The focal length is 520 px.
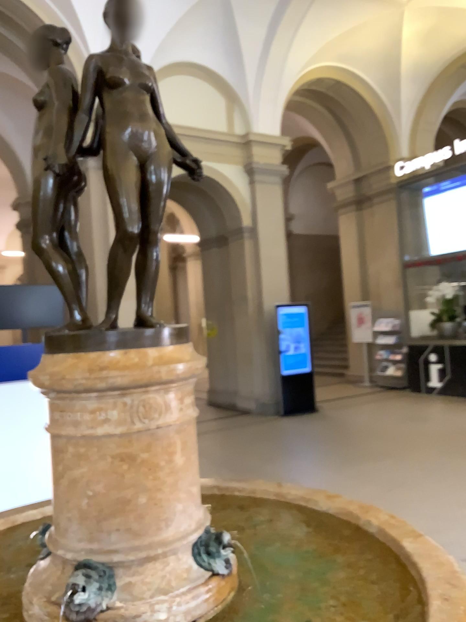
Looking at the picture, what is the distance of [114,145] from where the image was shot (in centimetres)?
147

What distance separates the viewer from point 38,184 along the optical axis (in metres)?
1.55

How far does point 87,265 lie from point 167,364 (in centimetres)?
43

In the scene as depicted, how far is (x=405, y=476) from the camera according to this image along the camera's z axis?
186 inches

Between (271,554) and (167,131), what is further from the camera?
(271,554)

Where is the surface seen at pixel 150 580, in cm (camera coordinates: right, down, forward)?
(-22, 73, 140)

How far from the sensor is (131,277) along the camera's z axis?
1.53 meters

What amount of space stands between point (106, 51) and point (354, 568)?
1846mm

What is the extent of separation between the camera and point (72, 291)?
158 centimetres

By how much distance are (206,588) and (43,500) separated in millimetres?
1337

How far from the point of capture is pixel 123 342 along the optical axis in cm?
145

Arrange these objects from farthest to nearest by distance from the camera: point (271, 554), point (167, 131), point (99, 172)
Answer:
point (271, 554), point (167, 131), point (99, 172)

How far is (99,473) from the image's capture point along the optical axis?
1428 mm

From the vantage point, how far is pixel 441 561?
5.09 ft

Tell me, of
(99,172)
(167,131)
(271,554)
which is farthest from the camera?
(271,554)

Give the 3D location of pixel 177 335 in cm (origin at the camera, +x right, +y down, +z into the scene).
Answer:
(-17, 8, 152)

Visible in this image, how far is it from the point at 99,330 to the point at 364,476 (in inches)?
155

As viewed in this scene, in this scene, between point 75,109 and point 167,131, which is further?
point 167,131

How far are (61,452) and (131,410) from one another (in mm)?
245

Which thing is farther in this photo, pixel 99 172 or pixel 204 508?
pixel 204 508

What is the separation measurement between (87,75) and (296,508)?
72.3 inches

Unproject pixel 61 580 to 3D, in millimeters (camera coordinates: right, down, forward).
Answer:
(-481, 753, 1453)

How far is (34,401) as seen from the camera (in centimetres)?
459
